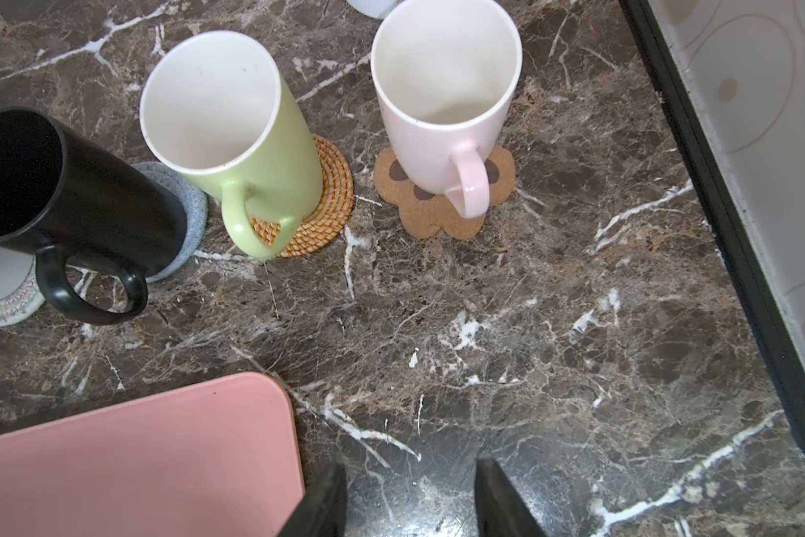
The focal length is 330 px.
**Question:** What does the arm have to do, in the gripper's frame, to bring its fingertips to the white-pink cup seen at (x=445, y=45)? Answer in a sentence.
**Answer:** Getting the fingertips onto the white-pink cup seen at (x=445, y=45) requires moving 0.8 in to the right, 4.9 in up and 7.3 in forward.

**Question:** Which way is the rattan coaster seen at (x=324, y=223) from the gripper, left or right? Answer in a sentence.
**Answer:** To center on the rattan coaster seen at (x=324, y=223), the arm must translate left.

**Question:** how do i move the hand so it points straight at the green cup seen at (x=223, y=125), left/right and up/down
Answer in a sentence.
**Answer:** Relative to where the gripper currently aims, the green cup seen at (x=223, y=125) lies 5.3 in to the left and 3.2 in up.

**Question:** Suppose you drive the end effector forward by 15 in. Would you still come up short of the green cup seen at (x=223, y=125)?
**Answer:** nope

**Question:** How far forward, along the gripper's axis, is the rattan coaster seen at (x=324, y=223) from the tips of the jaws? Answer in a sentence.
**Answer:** Measured along the approach axis, the fingertips are short of the rattan coaster seen at (x=324, y=223) by 8.3 in.

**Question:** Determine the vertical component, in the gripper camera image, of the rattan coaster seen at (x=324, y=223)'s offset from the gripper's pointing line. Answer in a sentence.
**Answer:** In the gripper's frame, the rattan coaster seen at (x=324, y=223) sits relative to its pointing line, up or down, at 0.5 in up.

